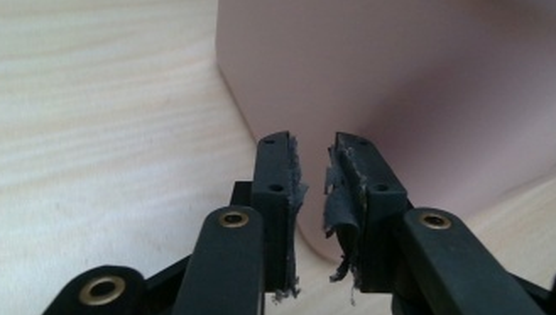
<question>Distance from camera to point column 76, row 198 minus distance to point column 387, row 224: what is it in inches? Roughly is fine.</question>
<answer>3 inches</answer>
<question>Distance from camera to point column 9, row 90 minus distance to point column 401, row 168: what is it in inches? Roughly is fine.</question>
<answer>3 inches</answer>
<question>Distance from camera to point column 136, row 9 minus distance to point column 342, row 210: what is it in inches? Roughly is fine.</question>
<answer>6 inches</answer>
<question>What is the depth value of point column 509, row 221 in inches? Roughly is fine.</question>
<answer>8 inches</answer>
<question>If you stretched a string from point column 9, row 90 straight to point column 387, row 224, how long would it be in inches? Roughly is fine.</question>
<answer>7 inches</answer>
